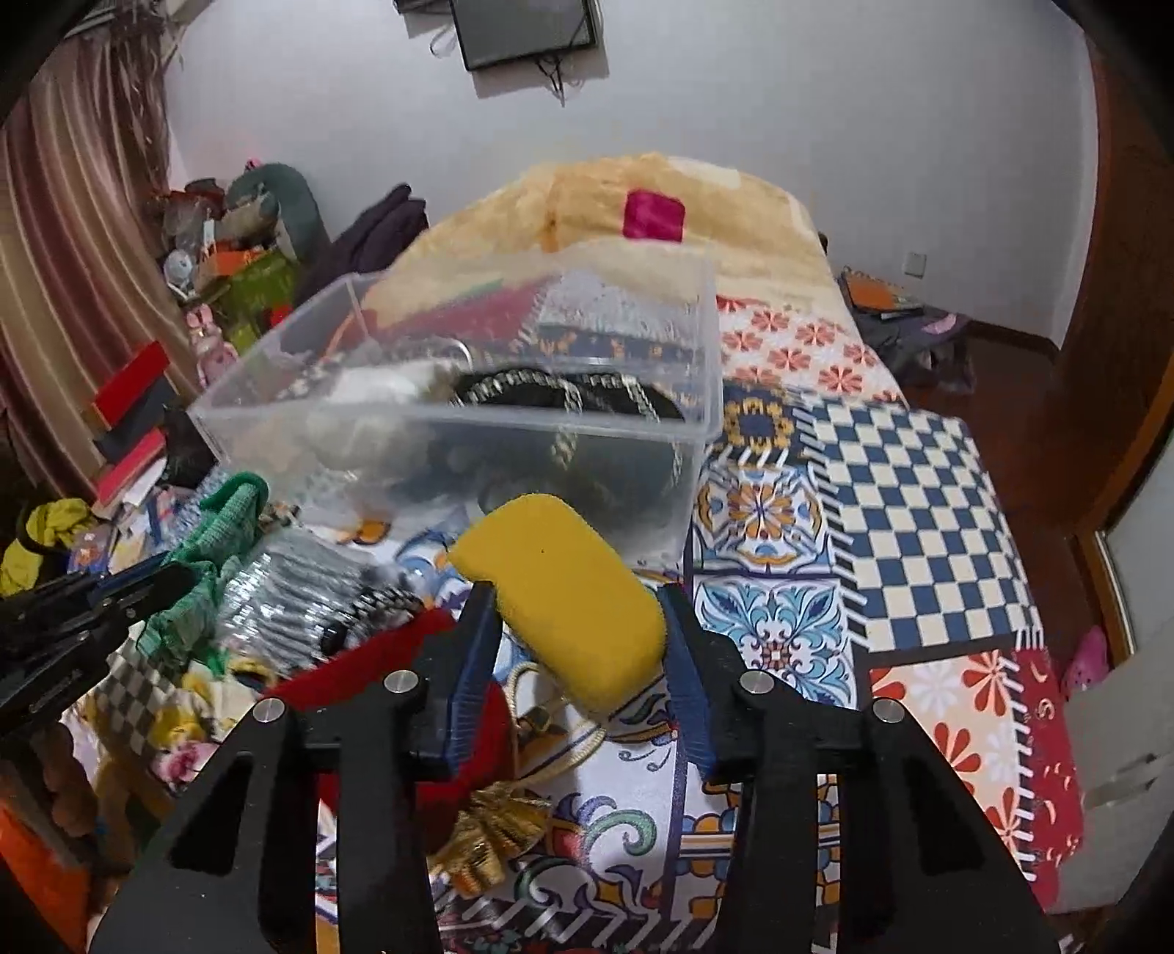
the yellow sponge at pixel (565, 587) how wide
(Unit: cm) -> It measures about 3.4 centimetres.
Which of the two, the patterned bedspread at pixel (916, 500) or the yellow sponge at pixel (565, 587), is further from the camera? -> the patterned bedspread
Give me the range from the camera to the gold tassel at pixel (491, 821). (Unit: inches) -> About 4.0 inches from the camera.
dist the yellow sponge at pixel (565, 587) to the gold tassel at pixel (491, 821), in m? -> Around 0.073 metres.
